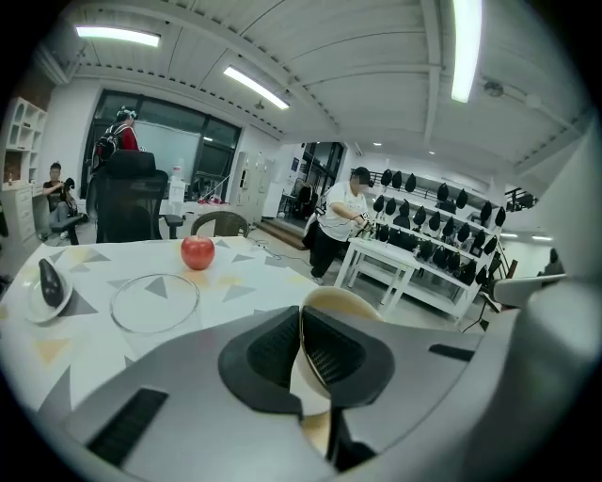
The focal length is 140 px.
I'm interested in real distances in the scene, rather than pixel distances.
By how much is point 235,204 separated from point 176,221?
9.618 ft

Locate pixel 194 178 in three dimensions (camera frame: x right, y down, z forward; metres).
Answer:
(-2.535, -1.444, 2.823)

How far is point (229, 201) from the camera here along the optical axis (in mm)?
3405

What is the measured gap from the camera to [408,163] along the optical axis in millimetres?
5537

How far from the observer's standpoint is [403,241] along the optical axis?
1.83 metres

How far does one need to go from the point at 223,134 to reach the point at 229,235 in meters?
3.30

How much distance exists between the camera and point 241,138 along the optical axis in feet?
10.23

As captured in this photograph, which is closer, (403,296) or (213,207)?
(403,296)

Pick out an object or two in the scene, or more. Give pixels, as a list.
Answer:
- bowl [350,299]

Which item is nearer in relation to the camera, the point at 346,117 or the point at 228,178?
the point at 346,117

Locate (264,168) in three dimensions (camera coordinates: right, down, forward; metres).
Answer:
(-0.899, -1.807, 3.440)

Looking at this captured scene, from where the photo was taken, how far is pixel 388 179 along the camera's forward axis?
6.167 ft

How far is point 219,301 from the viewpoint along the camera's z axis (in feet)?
0.75

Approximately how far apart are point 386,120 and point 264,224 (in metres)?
3.65

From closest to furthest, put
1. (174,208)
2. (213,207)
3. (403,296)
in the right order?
1. (403,296)
2. (174,208)
3. (213,207)

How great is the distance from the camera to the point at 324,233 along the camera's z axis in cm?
165.4

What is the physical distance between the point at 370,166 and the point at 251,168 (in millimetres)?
6605

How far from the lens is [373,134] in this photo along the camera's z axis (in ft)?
7.85
